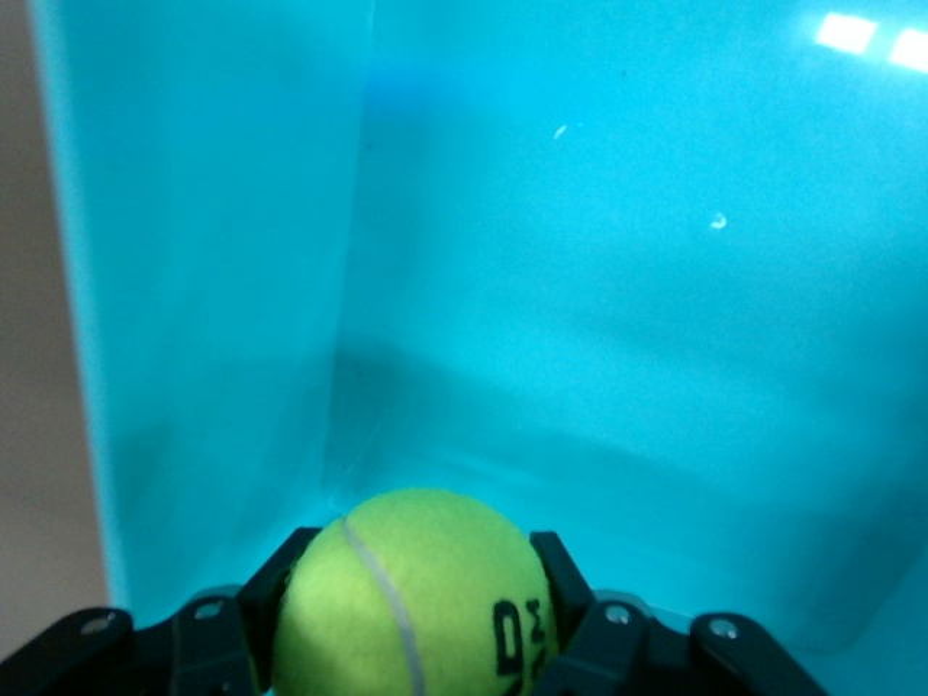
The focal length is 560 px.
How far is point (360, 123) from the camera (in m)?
0.174
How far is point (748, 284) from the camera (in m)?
0.174
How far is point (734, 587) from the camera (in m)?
0.221
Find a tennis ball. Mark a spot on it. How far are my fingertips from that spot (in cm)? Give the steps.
Where the fingertips would meet: at (430, 554), depth: about 16.4 cm
Tennis ball: at (416, 595), depth: about 10.7 cm
Ahead = object depth - fingertip depth = 10.7 - 16.4 = -5.7 cm
Right of the fingertips: about 0.1 cm
Down from the fingertips: about -1.3 cm
Straight-line distance = sqrt(ahead^2 + right^2 + down^2) = sqrt((-5.7)^2 + 0.1^2 + (-1.3)^2) = 5.8 cm
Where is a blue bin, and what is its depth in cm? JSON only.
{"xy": [577, 264], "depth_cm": 18.1}
